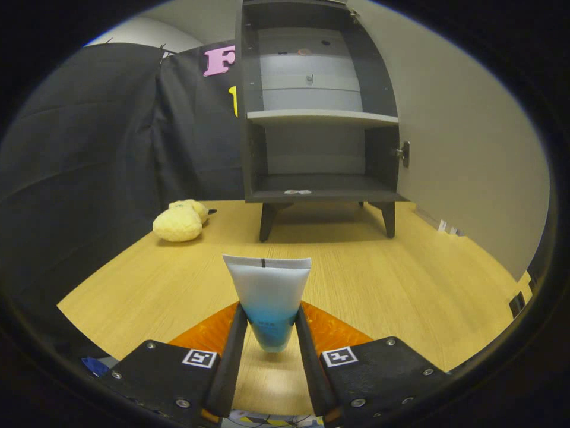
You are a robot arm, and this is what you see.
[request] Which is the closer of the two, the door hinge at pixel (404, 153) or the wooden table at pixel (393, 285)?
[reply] the wooden table
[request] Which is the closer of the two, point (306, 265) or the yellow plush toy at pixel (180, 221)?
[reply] point (306, 265)
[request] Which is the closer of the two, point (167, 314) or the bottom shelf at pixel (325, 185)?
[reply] point (167, 314)
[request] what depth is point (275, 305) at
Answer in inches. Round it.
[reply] 4 inches
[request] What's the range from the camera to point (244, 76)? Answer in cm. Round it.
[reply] 30 centimeters
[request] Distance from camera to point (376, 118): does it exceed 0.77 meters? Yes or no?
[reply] no
